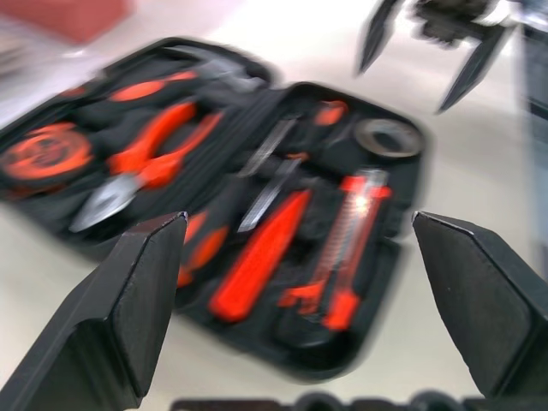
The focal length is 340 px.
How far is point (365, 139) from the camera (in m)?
0.29
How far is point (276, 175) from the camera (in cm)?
25.9
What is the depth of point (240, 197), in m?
0.24
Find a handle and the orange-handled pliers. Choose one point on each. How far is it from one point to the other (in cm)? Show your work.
Handle: at (235, 297), depth ≈ 18.9 cm
Orange-handled pliers: at (135, 169), depth ≈ 24.0 cm
Gap in the image plane ≈ 10.9 cm
Depth gap = 24.0 - 18.9 = 5.1 cm
Distance = √(gap in the image plane² + depth gap²) = √(10.9² + 5.1²) = 12.0 cm
